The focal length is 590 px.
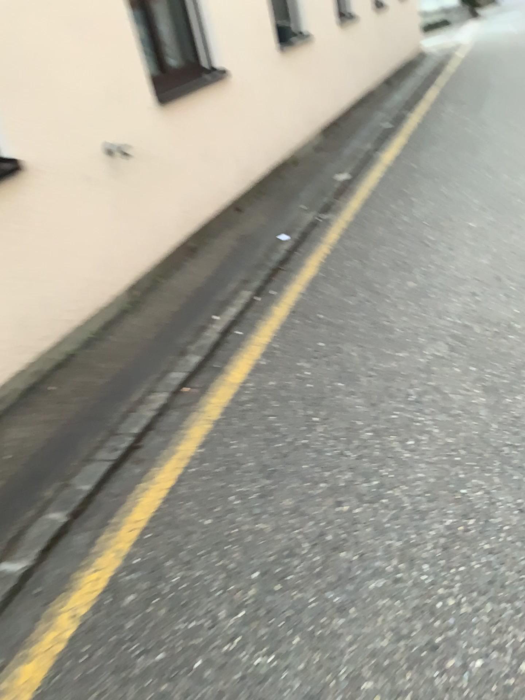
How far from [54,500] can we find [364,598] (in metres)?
1.18

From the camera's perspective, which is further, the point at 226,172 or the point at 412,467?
the point at 226,172

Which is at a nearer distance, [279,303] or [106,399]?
[106,399]

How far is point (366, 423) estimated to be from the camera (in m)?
2.15

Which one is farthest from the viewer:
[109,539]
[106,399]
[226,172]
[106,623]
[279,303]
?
[226,172]

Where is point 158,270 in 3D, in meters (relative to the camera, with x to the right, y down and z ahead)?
(-0.69, -0.49, 3.96)

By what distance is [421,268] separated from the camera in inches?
129

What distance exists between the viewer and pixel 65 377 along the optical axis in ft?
9.39

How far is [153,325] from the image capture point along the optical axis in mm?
3295

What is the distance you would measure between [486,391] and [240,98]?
3.71 metres

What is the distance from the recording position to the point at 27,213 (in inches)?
110

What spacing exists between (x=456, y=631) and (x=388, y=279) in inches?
85.7

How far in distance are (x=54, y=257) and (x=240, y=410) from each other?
4.26 feet

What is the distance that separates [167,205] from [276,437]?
224 centimetres

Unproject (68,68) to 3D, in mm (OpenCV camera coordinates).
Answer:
(-1005, -1429, 3051)

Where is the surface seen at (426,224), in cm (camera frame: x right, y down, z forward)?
(110, -78, 389)

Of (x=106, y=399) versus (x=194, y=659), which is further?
(x=106, y=399)

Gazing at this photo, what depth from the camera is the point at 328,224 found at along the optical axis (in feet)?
14.3

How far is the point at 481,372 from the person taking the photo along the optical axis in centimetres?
227

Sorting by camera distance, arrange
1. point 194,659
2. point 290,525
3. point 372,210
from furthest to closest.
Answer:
point 372,210, point 290,525, point 194,659

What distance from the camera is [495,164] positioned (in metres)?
4.80

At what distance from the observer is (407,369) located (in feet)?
7.91

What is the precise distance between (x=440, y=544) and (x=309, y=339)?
1411 mm
